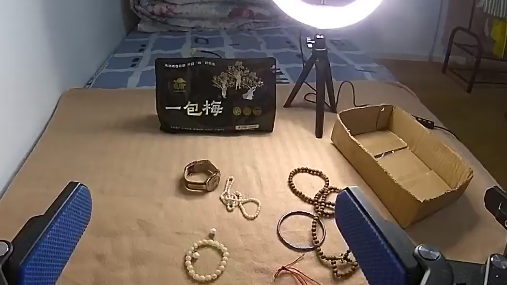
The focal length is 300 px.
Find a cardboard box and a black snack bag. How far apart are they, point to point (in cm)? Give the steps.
Cardboard box: at (407, 165), depth ≈ 47.5 cm
Black snack bag: at (210, 95), depth ≈ 58.6 cm
Offset in the image plane ≈ 40.1 cm
Depth offset = 58.6 - 47.5 = 11.1 cm
Total distance = √(offset in the image plane² + depth offset²) = √(40.1² + 11.1²) = 41.6 cm
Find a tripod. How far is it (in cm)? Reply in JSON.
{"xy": [318, 59], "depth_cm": 58.0}
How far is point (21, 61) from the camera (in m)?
0.52
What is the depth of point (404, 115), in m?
0.53
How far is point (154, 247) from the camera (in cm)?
36.5
